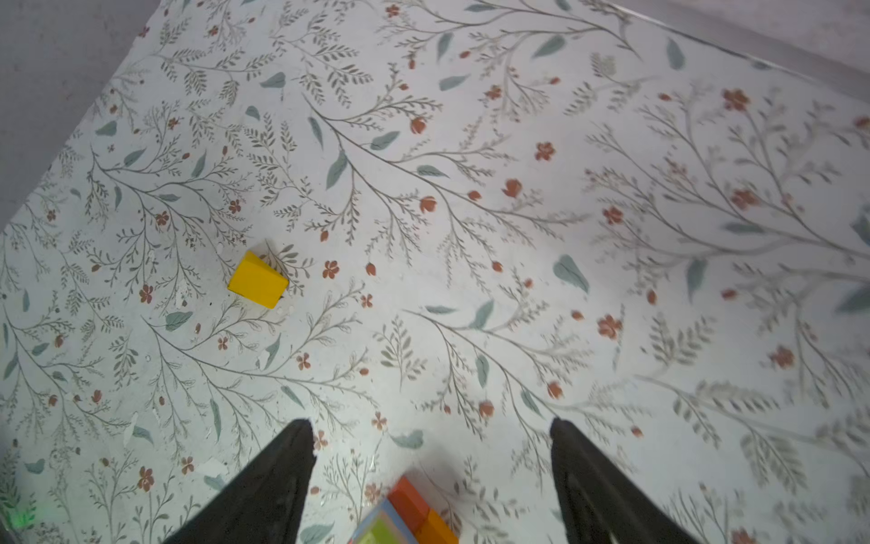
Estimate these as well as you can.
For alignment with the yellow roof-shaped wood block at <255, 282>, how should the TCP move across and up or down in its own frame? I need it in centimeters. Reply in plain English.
You'd move 15.5 cm to the left and 4.8 cm down.
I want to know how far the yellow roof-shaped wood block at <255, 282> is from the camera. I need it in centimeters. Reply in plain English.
It's about 27.2 cm away.
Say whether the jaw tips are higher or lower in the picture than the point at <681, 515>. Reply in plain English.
In the picture, the jaw tips appear higher than the point at <681, 515>.
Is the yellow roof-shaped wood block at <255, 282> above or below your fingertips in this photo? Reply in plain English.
The yellow roof-shaped wood block at <255, 282> appears above the fingertips in the photo.
